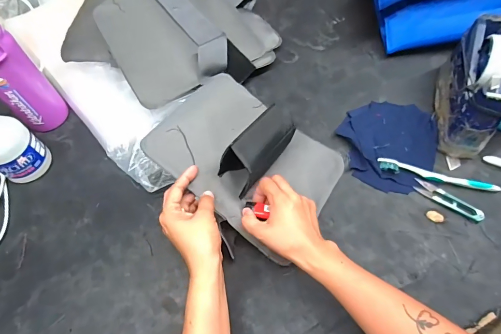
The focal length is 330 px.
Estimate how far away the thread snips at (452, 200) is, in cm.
49.9
